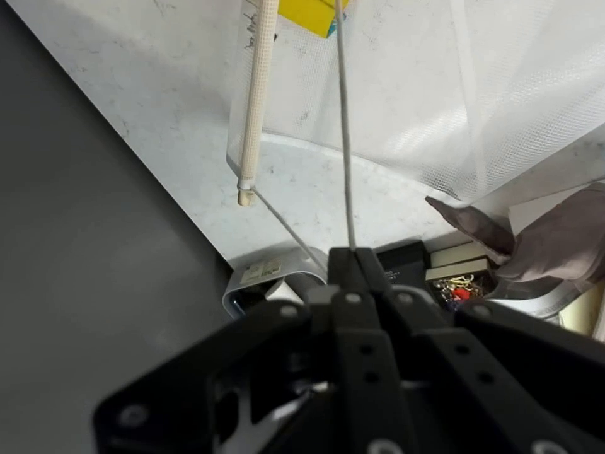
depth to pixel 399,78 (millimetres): 438
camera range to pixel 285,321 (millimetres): 115
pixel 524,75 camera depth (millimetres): 421
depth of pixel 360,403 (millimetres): 81
